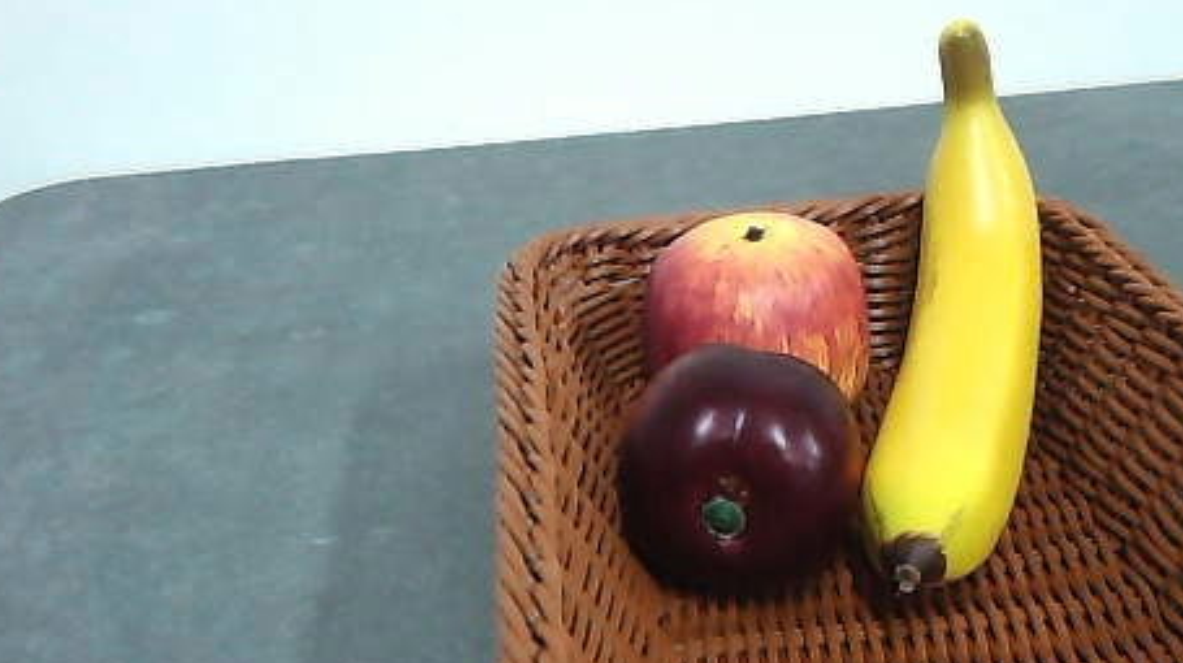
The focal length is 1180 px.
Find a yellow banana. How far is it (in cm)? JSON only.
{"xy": [945, 469], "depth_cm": 29.6}
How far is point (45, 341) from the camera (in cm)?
50.2
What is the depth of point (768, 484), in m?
0.29
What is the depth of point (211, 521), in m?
0.38
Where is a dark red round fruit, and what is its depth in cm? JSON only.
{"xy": [742, 469], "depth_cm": 28.9}
